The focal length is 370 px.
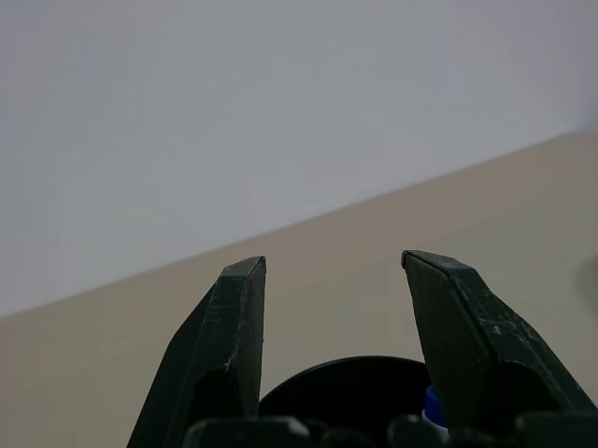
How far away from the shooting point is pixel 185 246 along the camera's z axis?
57.1 centimetres

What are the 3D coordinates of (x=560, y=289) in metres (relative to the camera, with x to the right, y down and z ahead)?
(0.238, 0.059, 0.332)

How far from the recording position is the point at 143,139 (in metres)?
0.504

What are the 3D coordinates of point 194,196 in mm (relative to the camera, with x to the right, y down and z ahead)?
(-156, -43, 553)

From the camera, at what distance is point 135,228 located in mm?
536

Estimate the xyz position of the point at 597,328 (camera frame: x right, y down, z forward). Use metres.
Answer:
(0.232, 0.080, 0.283)

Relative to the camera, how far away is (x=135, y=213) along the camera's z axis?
0.529m

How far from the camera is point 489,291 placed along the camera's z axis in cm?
7.2

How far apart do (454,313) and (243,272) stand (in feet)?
0.146

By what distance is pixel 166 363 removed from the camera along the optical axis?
0.061m

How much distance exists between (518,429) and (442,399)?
0.080 feet

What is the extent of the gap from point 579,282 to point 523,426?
14.26 inches

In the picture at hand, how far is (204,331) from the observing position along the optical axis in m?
0.065

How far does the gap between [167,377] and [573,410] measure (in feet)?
0.213

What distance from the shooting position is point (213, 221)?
1.889ft

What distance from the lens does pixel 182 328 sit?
6.7 cm

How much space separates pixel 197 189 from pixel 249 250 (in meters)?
0.120

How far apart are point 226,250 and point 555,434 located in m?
0.541
